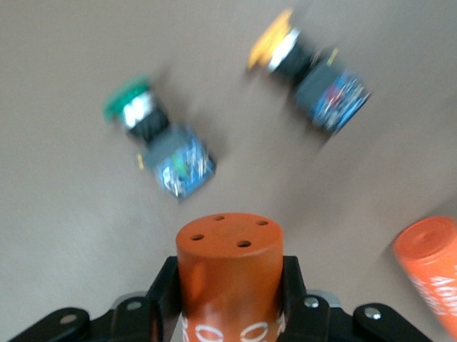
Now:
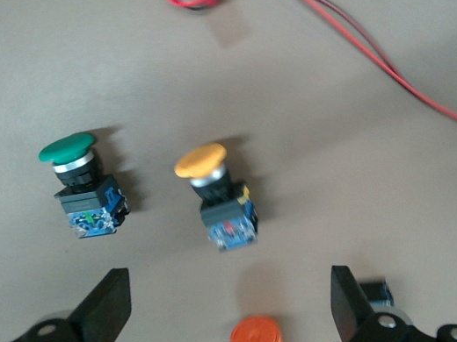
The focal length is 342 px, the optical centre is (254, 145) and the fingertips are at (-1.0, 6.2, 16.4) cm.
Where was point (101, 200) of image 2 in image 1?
[185, 136]
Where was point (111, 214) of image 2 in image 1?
[202, 152]
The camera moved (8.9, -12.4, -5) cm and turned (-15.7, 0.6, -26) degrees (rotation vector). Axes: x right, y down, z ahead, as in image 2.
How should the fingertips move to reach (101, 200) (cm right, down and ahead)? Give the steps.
In image 1: (185, 136)
Lens distortion: small
Corrected for the turn = (185, 136) rotated by (15.7, -0.6, 26) degrees = (211, 9)
Shift in y = 9 - 200 = -191 px
Pixels from centre = 9 - 145 = -136 px
Depth = (focal length * move down - pixels from centre * move ahead) / shift = (342 * (-12.4) - (-136) * (-5)) / (-191) = (-4240.8 - 680) / (-191) = -4920.8 / (-191) = 25.8 cm
Right of the camera = (x - centre x) * depth / focal length = (101 - 254) * 25.8 / 342 = -11.5 cm
Down from the camera = (y - centre y) * depth / focal length = (200 - 145) * 25.8 / 342 = 4.1 cm
From the fingertips = (right, down, depth) - fingertips = (-11.5, 4.1, 25.8) - (-1.0, 6.2, 16.4) = (-10.5, -2.1, 9.4) cm
Between the fingers? no
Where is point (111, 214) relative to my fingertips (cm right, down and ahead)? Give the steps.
In image 1: (202, 152)
Lens distortion: small
Corrected for the turn = (202, 152) rotated by (15.7, -0.6, 26) degrees = (220, 34)
Shift in y = 34 - 214 = -180 px
Pixels from centre = 34 - 145 = -111 px
Depth = (focal length * move down - pixels from centre * move ahead) / shift = (342 * (-12.4) - (-111) * (-5)) / (-180) = (-4240.8 - 555) / (-180) = -4795.8 / (-180) = 26.6 cm
Right of the camera = (x - centre x) * depth / focal length = (111 - 254) * 26.6 / 342 = -11.1 cm
Down from the camera = (y - centre y) * depth / focal length = (214 - 145) * 26.6 / 342 = 5.4 cm
From the fingertips = (right, down, depth) - fingertips = (-11.1, 5.4, 26.6) - (-1.0, 6.2, 16.4) = (-10.1, -0.8, 10.2) cm
Between the fingers? no
